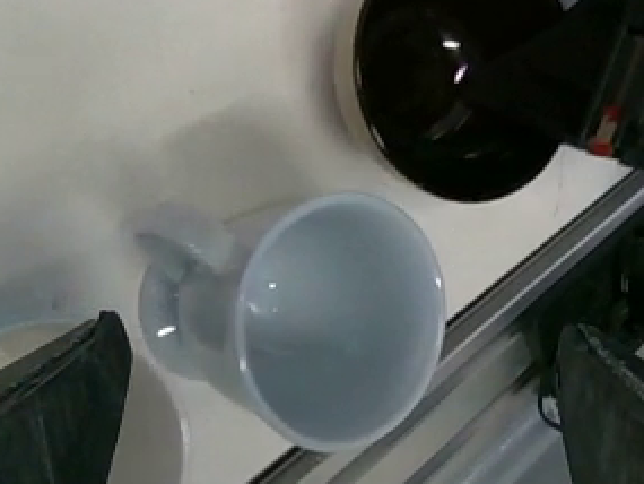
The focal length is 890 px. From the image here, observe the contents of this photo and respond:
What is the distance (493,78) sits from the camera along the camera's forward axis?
39.5 cm

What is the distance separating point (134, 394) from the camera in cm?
25.3

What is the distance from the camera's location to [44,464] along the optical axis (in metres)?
0.12

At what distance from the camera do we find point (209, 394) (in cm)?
37.1

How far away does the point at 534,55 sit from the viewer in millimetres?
375

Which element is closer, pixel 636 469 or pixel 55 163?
pixel 636 469

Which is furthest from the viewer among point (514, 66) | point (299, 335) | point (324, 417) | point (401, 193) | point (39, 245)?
point (401, 193)

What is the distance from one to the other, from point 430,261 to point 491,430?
0.19 meters

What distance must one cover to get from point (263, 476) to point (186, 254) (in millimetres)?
150

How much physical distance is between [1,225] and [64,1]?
3.38 inches

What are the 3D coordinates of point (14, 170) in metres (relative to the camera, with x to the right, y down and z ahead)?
(-0.110, -0.026, 0.323)

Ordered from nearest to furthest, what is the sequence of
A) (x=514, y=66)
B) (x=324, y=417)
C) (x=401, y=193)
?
(x=324, y=417)
(x=514, y=66)
(x=401, y=193)

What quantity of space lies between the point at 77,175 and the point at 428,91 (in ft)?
0.54

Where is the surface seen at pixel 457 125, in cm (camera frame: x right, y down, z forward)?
(6.4, -5.5, 41.4)

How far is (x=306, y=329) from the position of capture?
35.2 cm

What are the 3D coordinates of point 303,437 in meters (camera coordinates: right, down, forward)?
(-0.005, 0.062, 0.284)

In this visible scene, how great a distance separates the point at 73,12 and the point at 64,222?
0.08 meters

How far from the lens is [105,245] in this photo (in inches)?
13.53

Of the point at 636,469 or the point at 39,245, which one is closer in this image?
the point at 636,469

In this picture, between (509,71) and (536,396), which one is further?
(536,396)

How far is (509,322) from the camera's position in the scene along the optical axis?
474 millimetres

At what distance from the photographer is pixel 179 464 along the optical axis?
252 mm

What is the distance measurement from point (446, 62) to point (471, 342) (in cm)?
14.6
